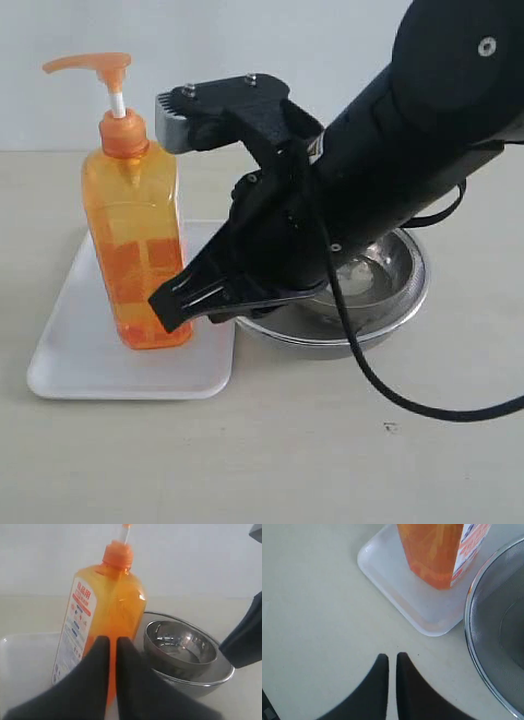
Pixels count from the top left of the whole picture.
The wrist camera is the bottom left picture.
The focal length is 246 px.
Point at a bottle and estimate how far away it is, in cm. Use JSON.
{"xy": [108, 599], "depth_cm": 27.6}
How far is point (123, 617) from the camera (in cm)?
29.3
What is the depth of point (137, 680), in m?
0.077
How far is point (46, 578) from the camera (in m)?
0.647
